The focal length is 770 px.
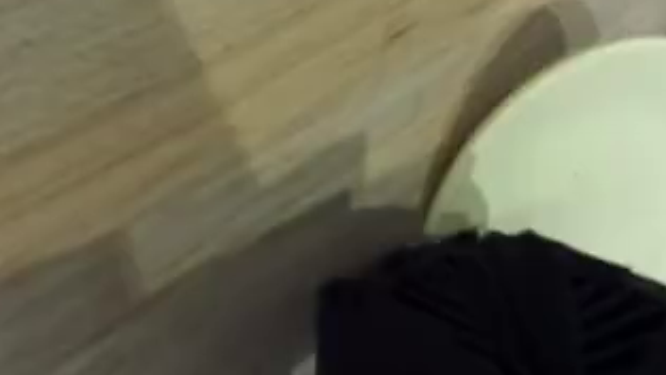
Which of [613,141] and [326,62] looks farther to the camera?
[613,141]

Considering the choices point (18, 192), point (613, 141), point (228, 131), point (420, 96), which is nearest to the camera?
point (18, 192)

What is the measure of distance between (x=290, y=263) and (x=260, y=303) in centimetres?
1.0

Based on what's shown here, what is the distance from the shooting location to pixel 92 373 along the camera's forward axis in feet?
0.419

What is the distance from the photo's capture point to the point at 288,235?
0.515 ft

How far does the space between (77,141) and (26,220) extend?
0.043 feet

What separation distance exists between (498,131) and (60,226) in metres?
0.121

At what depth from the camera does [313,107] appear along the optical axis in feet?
0.488

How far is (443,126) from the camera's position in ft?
0.606

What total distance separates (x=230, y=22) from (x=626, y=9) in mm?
178

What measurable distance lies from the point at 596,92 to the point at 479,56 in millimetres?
32

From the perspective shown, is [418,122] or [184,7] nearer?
[184,7]

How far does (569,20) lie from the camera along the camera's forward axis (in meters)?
0.227

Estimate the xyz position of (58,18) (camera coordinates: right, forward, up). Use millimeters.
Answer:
(-36, 100, 22)

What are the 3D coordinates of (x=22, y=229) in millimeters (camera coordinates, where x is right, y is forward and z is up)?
(-44, 107, -6)

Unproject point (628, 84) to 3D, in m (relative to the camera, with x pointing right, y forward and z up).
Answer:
(0.074, 0.199, 0.026)

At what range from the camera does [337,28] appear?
14.6 cm

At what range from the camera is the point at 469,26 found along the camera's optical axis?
18.3cm

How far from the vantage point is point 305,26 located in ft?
0.454

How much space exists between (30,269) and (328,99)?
0.066m

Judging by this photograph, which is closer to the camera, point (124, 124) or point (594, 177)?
point (124, 124)

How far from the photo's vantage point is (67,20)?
10.1cm

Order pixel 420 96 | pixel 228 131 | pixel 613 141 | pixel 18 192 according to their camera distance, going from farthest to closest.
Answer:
pixel 613 141 > pixel 420 96 > pixel 228 131 > pixel 18 192
